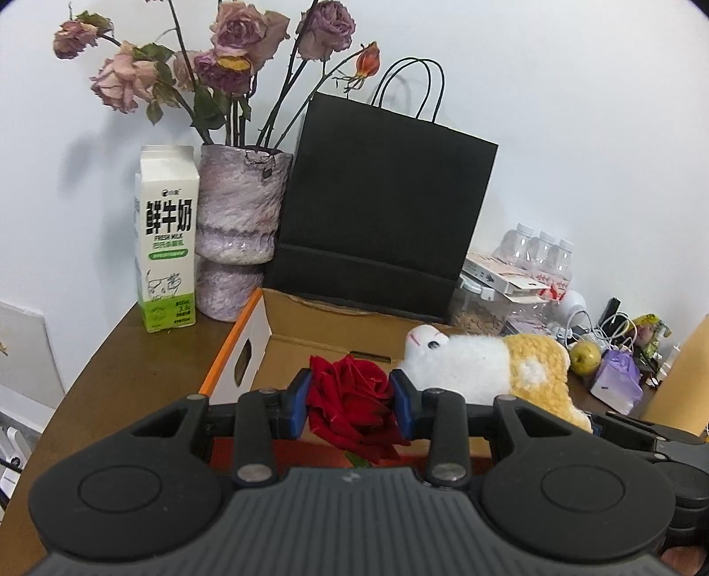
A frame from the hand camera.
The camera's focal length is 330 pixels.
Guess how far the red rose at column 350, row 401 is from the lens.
roughly 13.4 cm
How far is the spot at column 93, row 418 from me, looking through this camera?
roughly 22.9 cm
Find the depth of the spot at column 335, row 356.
roughly 43.6 cm
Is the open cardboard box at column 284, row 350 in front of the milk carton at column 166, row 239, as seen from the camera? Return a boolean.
false
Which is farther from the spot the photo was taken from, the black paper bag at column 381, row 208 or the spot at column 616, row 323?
the spot at column 616, row 323
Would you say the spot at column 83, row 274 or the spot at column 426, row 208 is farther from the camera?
the spot at column 83, row 274
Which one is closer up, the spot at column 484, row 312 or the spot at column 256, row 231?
the spot at column 256, row 231
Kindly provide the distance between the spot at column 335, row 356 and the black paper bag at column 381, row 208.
roughly 20.2 cm
